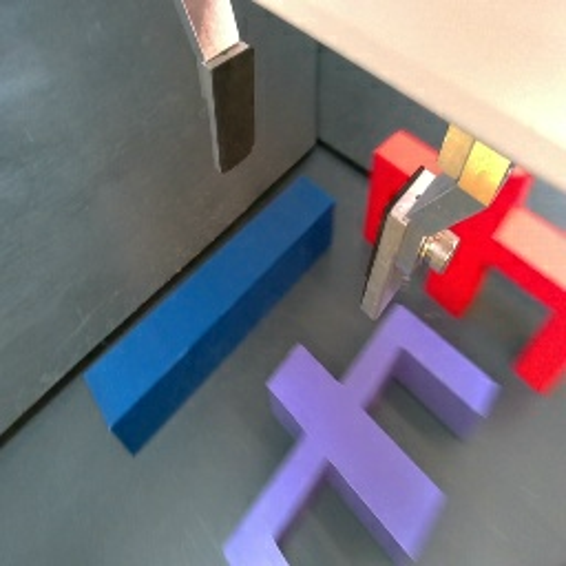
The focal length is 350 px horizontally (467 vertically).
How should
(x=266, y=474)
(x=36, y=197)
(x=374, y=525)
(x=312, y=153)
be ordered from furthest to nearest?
(x=312, y=153) → (x=36, y=197) → (x=266, y=474) → (x=374, y=525)

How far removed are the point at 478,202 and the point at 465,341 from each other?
185 mm

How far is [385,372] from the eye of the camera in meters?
0.21

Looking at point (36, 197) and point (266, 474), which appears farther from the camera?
point (36, 197)

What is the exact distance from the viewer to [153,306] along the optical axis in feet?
0.93

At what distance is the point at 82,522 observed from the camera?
20.9cm

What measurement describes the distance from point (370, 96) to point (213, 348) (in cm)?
22.9

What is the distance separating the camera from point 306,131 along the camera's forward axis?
357mm

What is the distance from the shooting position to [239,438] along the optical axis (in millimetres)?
228

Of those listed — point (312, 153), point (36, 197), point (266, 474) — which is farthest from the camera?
point (312, 153)

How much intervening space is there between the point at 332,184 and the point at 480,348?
171mm

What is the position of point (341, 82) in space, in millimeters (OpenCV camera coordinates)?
(65, -150, 341)

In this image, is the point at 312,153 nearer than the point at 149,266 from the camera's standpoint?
No

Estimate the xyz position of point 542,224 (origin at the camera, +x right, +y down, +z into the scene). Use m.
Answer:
(0.163, -0.028, 0.210)

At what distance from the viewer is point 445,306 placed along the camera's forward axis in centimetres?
26.4

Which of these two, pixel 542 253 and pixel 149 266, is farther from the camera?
pixel 149 266

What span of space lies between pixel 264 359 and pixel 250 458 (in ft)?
0.18

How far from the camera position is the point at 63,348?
0.25 m

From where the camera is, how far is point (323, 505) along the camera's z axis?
0.674 ft

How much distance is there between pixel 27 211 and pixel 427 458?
11.60 inches

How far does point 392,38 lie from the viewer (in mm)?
65

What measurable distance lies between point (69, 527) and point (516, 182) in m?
0.30

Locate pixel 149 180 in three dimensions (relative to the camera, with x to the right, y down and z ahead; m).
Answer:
(-0.103, -0.064, 0.279)
